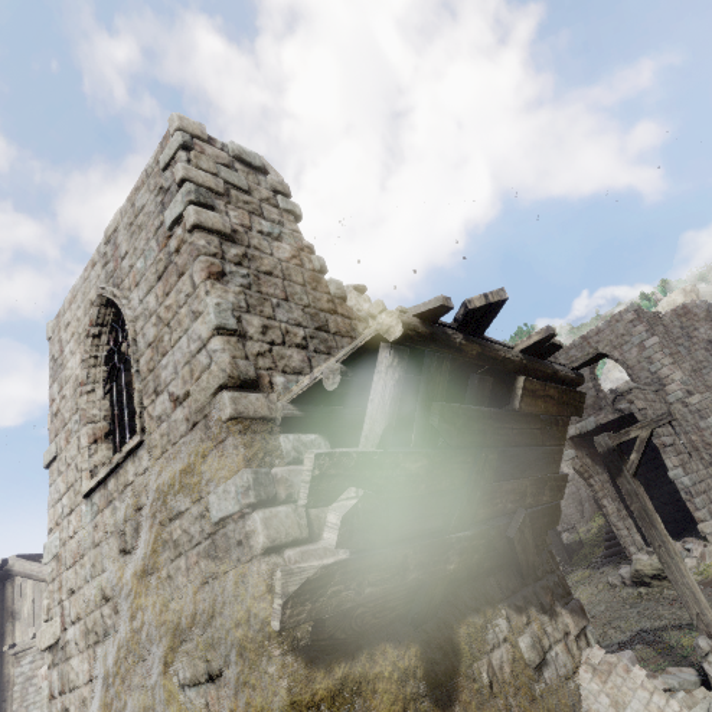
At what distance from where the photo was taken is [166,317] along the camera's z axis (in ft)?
21.1

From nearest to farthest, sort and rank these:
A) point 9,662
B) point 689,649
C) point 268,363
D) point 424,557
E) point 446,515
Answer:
point 424,557
point 446,515
point 268,363
point 689,649
point 9,662

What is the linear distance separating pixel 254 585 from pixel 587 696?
545 cm

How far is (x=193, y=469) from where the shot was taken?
5.33m

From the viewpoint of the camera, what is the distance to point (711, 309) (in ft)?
70.4

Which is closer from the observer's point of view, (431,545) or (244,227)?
(431,545)

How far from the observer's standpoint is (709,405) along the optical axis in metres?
21.0

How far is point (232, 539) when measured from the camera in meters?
4.63

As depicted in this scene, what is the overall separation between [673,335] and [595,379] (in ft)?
14.4

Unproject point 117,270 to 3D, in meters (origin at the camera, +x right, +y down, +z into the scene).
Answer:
(-4.03, -1.46, 8.06)

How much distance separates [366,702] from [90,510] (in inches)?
205

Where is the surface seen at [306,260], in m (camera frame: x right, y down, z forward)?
(-0.81, -1.59, 7.64)

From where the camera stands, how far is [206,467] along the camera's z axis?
202 inches

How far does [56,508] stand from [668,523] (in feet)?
82.1

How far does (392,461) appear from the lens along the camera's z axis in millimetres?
4511

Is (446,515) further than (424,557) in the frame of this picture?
Yes

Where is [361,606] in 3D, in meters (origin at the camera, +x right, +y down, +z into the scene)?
(0.06, 2.41, 4.48)

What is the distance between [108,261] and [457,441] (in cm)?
693

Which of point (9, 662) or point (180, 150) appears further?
point (9, 662)

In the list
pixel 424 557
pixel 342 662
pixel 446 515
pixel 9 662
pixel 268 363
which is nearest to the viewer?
pixel 342 662

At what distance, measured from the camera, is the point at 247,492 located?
15.0 ft

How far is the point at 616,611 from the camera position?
1479cm

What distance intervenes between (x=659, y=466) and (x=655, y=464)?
20 cm
